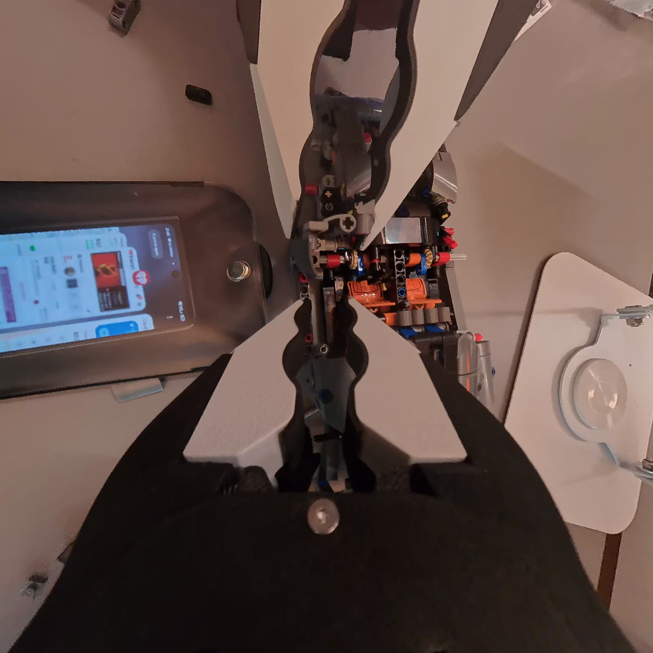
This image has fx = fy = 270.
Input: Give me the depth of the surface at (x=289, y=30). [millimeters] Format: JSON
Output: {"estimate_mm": 88}
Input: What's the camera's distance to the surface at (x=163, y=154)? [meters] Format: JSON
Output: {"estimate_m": 0.172}
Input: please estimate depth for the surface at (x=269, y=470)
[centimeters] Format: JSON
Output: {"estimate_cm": 7.1}
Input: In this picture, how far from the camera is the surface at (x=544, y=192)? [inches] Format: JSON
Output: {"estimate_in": 9.9}
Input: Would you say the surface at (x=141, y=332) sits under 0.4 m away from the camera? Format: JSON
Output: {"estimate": true}
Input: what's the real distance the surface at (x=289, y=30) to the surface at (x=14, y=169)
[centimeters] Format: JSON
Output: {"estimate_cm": 17.5}
